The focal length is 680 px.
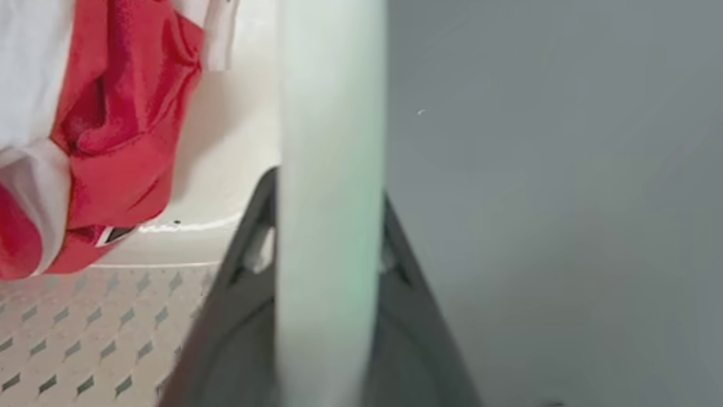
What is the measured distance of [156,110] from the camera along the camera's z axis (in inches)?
6.75

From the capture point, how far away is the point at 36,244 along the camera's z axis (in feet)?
0.608

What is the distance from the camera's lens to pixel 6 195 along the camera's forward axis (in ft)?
0.604

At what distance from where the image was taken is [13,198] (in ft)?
0.604

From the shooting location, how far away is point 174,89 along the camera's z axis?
6.71 inches
